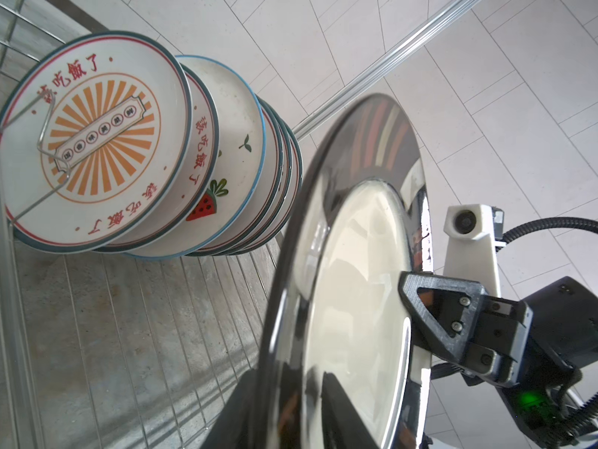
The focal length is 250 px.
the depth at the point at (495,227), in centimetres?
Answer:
It's roughly 24.4 centimetres from the lens.
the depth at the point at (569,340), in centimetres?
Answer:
It's roughly 22.8 centimetres from the lens.
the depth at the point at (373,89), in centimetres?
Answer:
It's roughly 80.2 centimetres from the lens.
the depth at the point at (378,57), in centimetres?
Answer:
It's roughly 76.4 centimetres from the lens.
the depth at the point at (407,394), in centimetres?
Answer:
It's roughly 19.8 centimetres from the lens.
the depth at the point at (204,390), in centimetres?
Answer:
It's roughly 28.1 centimetres from the lens.
